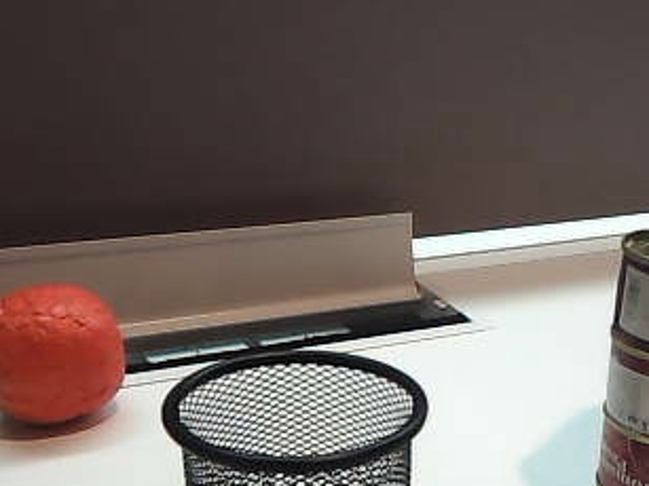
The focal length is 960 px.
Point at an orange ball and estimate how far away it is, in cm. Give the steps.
Pixel: (49, 341)
Edges: (28, 288), (71, 416)
Apparent span = √((71 - 28)² + (416 - 288)²) = 135 px
Physical span ≈ 6.9 cm
Distance = focal length · physical span / apparent span = 960 · 6.9 / 135 = 49.1 cm
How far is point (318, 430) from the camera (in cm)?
36.8
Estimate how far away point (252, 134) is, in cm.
67.6
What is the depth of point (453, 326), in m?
0.667
